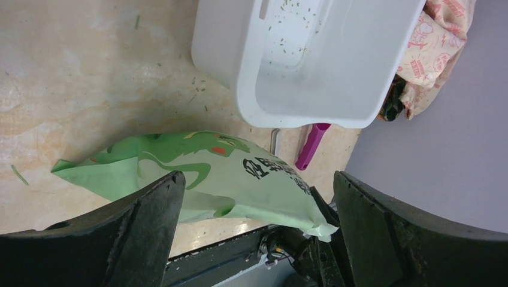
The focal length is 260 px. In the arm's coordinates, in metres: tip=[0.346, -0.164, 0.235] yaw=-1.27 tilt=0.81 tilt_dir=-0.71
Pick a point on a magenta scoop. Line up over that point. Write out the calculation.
Magenta scoop: at (314, 134)
Going straight down, the gripper lands at: (130, 94)
Gap right in the picture ≈ 0.339 m
Gap up in the picture ≈ -0.147 m
Picture right, in the arm's axes = (cos(yaw), sin(yaw)) = (cos(-1.27), sin(-1.27)) = (0.296, -0.955)
Picture up, in the arm's axes = (-sin(yaw), cos(yaw)) = (0.955, 0.296)
Move = gap right × picture right + gap up × picture up = 0.339 × (0.296, -0.955) + (-0.147) × (0.955, 0.296) = (-0.040, -0.367) m
Target = tip + move = (0.346, -0.164) + (-0.040, -0.367) = (0.306, -0.531) m
Distance to move = √((-0.040)² + (-0.367)²) = 0.369 m
Lined up to begin with (within 0.02 m)? 0.369 ≥ 0.02, so no
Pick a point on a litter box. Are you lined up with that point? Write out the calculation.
Litter box: at (304, 56)
Going straight down, the gripper lands at: (130, 94)
Gap right in the picture ≈ 0.305 m
Gap up in the picture ≈ 0.012 m
Picture right, in the arm's axes = (cos(yaw), sin(yaw)) = (cos(-1.27), sin(-1.27)) = (0.296, -0.955)
Picture up, in the arm's axes = (-sin(yaw), cos(yaw)) = (0.955, 0.296)
Move = gap right × picture right + gap up × picture up = 0.305 × (0.296, -0.955) + 0.012 × (0.955, 0.296) = (0.102, -0.288) m
Target = tip + move = (0.346, -0.164) + (0.102, -0.288) = (0.448, -0.452) m
Distance to move = √(0.102² + (-0.288)²) = 0.306 m
Lined up (within 0.02 m)? 0.306 ≥ 0.02, so no
